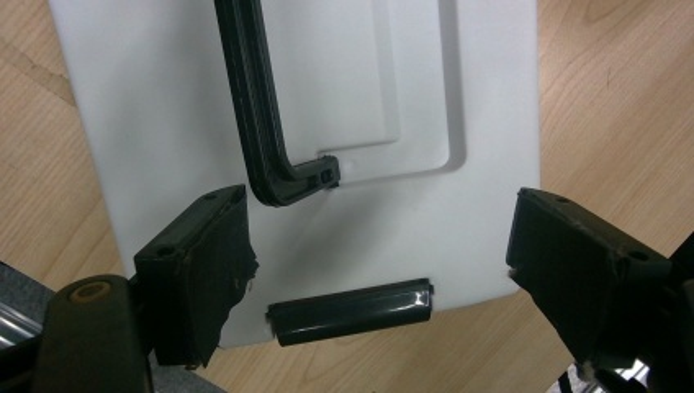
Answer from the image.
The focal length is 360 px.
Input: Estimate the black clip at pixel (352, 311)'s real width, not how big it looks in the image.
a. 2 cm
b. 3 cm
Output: a
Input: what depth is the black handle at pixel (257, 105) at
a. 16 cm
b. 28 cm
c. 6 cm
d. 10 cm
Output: d
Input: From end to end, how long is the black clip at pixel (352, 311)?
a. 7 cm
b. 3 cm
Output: a
